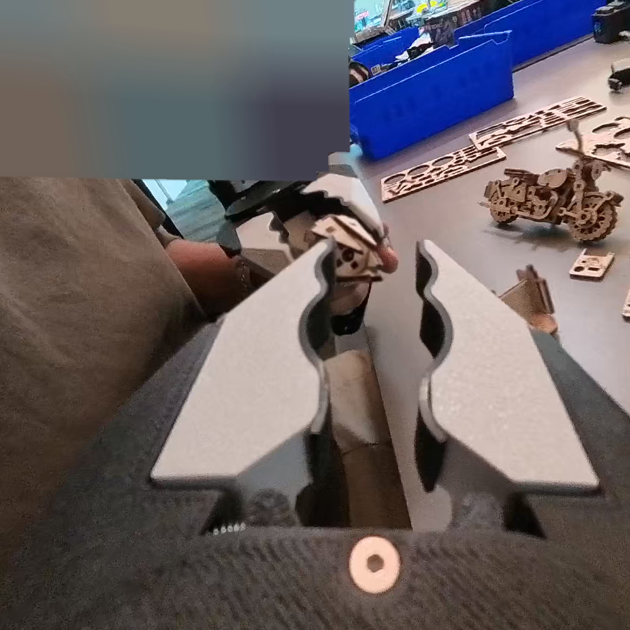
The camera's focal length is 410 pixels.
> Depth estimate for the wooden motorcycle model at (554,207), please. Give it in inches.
11.8
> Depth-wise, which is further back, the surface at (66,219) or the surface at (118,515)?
surface at (66,219)
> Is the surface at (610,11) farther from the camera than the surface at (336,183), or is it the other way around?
surface at (610,11)
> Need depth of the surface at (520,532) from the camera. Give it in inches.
2.5
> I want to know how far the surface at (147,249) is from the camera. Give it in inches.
12.5
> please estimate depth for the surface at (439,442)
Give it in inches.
2.8
